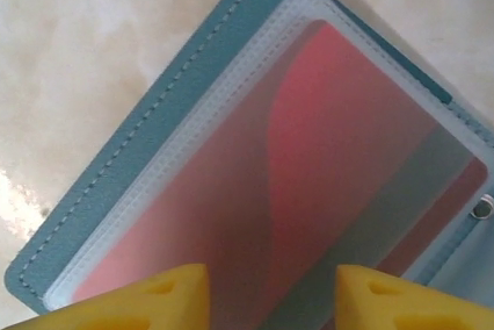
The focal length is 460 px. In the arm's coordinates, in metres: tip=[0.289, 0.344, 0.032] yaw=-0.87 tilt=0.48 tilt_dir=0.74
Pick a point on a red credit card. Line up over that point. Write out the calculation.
Red credit card: pixel (328, 169)
Where the gripper would land: (274, 270)
Offset right in the picture ≈ 0.013 m
Offset up in the picture ≈ 0.023 m
Picture right, in the arm's axes = (cos(yaw), sin(yaw)) = (cos(-0.87), sin(-0.87)) = (0.645, -0.764)
Picture up, in the arm's axes = (-sin(yaw), cos(yaw)) = (0.764, 0.645)
Move = offset right * picture right + offset up * picture up = 0.013 * (0.645, -0.764) + 0.023 * (0.764, 0.645) = (0.026, 0.005) m
Goal = tip + move = (0.289, 0.344) + (0.026, 0.005) = (0.315, 0.349) m
Length of the move = sqrt(0.026^2 + 0.005^2) = 0.026 m
Lined up to begin with (within 0.02 m)? 0.026 >= 0.02, so no
